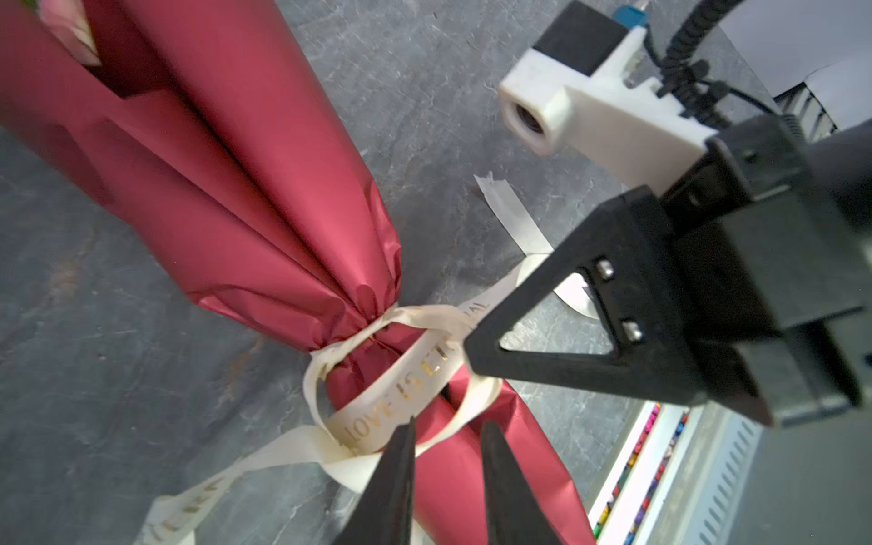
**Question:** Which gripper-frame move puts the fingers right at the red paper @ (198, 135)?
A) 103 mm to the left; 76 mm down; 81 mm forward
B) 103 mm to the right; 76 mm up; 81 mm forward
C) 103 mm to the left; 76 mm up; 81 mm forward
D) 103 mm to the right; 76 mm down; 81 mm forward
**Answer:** C

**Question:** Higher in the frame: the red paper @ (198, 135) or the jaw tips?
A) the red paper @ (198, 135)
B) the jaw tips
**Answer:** A

